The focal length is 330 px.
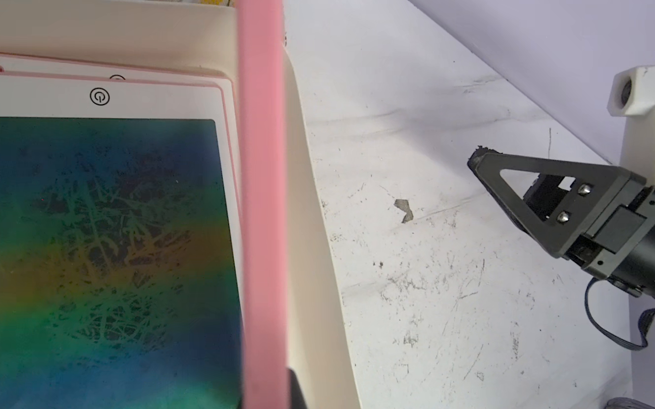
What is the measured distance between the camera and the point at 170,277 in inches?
9.01

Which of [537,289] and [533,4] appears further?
[537,289]

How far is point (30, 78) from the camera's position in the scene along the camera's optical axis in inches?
7.70

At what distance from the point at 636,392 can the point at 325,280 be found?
74.1 cm

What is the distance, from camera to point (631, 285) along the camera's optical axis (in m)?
0.294

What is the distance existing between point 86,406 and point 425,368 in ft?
1.118

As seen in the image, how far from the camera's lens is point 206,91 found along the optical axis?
0.881 feet

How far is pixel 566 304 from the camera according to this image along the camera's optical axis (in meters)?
0.595

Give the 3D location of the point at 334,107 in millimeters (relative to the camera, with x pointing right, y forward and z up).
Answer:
(5, 376, 102)

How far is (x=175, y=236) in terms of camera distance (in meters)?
0.235

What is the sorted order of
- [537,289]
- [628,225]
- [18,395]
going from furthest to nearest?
1. [537,289]
2. [628,225]
3. [18,395]

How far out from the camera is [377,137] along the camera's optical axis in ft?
1.337

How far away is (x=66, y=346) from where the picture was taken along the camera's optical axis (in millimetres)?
188

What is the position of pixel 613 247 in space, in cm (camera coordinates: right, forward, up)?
(19.0, 25.7, -2.7)

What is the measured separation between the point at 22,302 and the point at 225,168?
0.159 meters

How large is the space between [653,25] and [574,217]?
0.424 meters

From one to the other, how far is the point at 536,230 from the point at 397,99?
22.6 centimetres

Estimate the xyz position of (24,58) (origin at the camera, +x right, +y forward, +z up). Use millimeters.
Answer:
(-211, 199, 96)

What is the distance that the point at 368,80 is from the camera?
41.1 centimetres

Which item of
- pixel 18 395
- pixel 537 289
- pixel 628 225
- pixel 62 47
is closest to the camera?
pixel 18 395

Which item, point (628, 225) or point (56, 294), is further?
point (628, 225)

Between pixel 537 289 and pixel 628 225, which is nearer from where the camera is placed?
pixel 628 225

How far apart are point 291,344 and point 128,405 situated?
5.53 inches
